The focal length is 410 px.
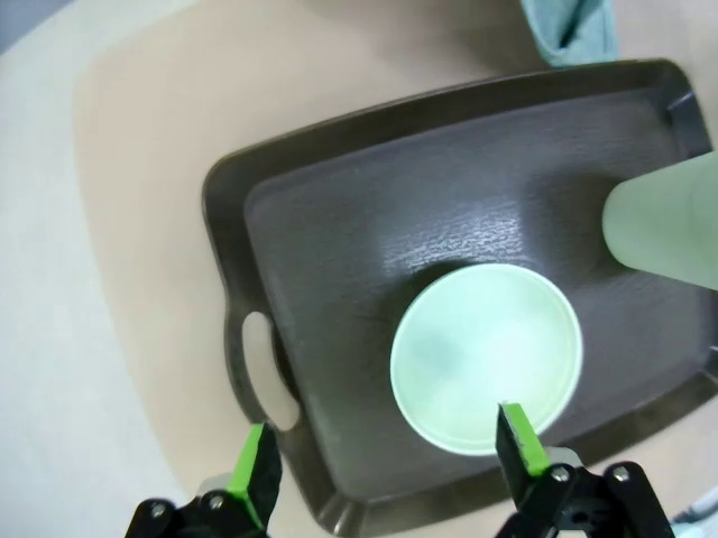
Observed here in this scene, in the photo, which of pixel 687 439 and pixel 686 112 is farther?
pixel 687 439

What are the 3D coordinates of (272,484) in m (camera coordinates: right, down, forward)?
(-0.024, 0.063, 0.111)

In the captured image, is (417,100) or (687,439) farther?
(687,439)

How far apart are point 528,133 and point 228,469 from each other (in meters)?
0.331

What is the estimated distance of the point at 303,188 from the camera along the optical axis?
0.840ft

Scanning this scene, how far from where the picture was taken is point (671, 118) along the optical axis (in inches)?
10.01

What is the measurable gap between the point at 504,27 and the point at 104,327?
38.4 centimetres

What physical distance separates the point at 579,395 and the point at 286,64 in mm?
333

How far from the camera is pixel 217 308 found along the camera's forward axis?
0.265 m

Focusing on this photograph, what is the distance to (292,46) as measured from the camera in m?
0.255

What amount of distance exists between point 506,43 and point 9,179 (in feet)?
1.370

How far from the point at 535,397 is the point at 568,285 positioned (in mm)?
87

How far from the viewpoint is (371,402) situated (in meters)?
0.273

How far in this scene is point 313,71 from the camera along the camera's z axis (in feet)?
0.845

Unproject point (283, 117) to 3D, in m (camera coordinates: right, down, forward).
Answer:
(-0.046, -0.108, 0.257)

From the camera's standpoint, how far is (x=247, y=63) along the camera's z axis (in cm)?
25.3

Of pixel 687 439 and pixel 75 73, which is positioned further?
pixel 687 439

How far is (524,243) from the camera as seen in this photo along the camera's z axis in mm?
264

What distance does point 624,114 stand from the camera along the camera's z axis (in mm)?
259

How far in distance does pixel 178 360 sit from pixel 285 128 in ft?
0.580

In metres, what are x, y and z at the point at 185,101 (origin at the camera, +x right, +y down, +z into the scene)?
(-0.117, -0.124, 0.252)
